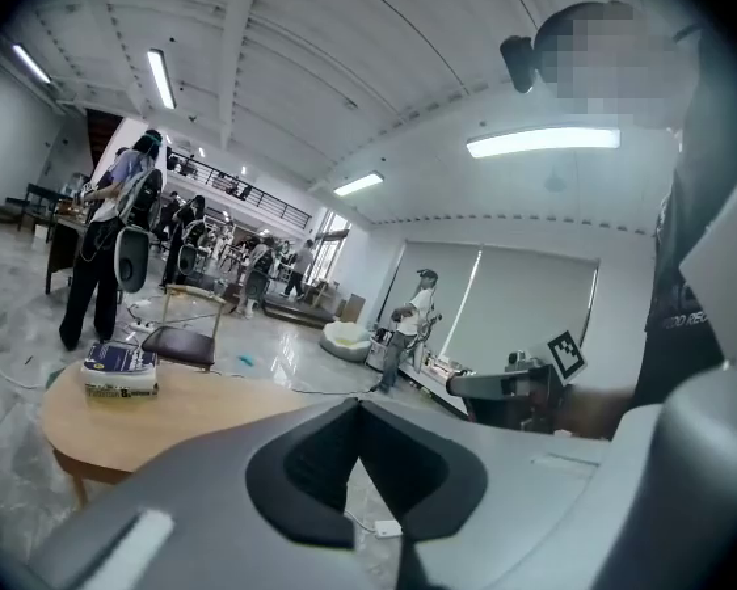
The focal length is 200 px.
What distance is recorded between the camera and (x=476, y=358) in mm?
2692

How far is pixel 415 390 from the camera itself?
2891 mm

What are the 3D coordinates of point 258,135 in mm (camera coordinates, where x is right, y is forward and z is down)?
(-1794, 2566, -2731)

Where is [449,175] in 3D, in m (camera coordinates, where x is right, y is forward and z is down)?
(1.074, 2.335, -1.591)

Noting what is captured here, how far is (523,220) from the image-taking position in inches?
98.06

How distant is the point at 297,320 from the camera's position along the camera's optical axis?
401.0cm

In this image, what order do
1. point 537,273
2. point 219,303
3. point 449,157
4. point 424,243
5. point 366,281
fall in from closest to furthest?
point 219,303 < point 449,157 < point 537,273 < point 424,243 < point 366,281

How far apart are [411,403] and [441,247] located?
2.821 metres

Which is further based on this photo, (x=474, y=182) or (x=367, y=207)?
(x=367, y=207)

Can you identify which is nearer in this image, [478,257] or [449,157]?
[449,157]

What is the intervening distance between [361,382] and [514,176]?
3133mm

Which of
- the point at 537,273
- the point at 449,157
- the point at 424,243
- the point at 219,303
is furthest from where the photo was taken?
the point at 424,243

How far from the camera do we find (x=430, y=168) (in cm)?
235.8

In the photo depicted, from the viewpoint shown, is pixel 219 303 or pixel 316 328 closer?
pixel 219 303

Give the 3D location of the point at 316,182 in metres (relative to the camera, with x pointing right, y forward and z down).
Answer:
(-1.001, 3.585, -2.243)

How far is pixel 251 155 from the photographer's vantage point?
3.067m

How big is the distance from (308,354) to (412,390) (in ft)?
5.492

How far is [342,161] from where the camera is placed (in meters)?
2.821

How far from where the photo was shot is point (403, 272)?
4.223 m

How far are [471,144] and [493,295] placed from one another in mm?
2172

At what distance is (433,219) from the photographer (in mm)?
3740

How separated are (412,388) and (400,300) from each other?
176.3 cm

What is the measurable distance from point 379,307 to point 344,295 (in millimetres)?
1270
